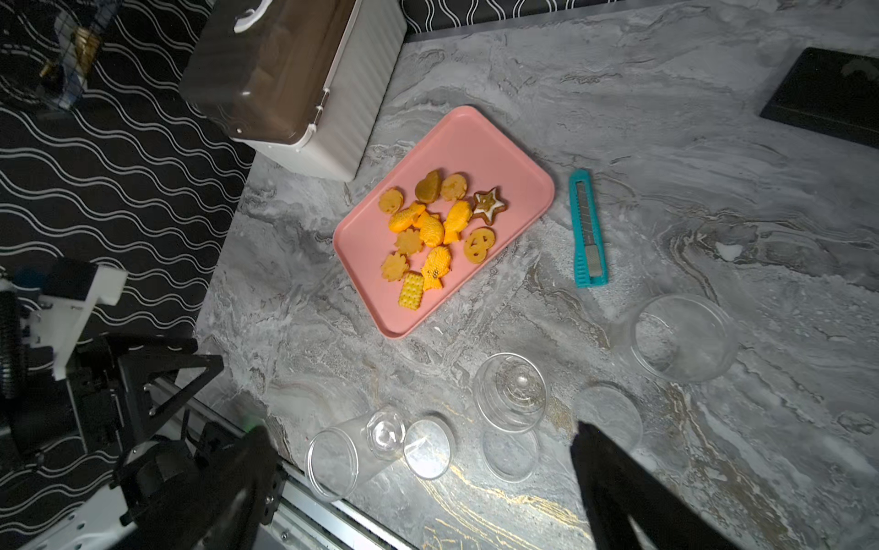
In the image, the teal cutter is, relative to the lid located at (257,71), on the right.
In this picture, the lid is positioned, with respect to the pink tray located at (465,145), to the left.
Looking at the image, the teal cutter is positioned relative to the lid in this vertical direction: down.
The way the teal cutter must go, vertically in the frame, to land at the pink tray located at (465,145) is up.
